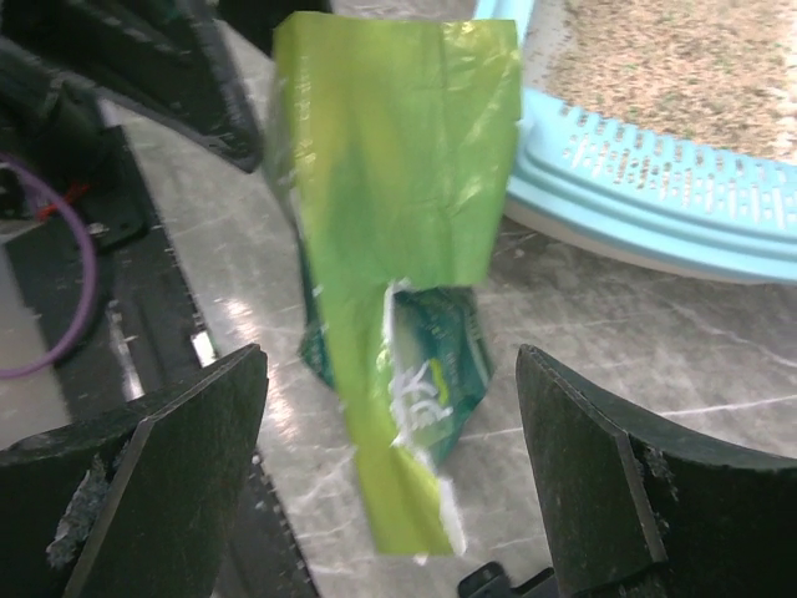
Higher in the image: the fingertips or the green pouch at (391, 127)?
the green pouch at (391, 127)
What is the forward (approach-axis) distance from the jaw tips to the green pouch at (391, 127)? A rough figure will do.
11 cm
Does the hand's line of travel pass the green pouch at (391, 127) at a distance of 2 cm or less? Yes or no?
yes
